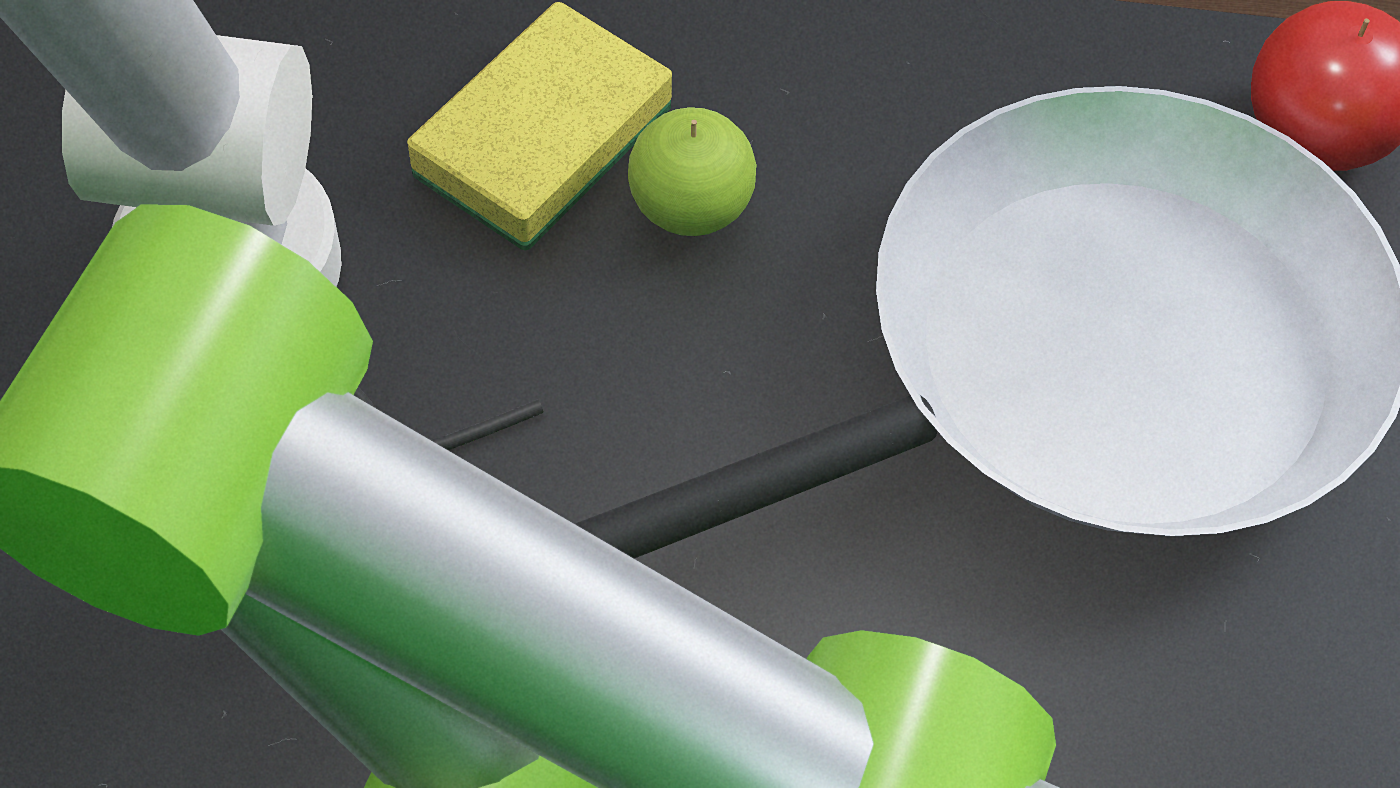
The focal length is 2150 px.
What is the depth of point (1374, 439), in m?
0.928
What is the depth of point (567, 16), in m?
1.060
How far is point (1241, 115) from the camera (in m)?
1.018
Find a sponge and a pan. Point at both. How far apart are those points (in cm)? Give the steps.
Sponge: pixel (540, 125), depth ≈ 102.5 cm
Pan: pixel (1109, 325), depth ≈ 100.4 cm
Gap in the image plane ≈ 28.3 cm
Depth gap = 102.5 - 100.4 = 2.1 cm
Distance = sqrt(gap in the image plane^2 + depth gap^2) = sqrt(28.3^2 + 2.1^2) = 28.4 cm
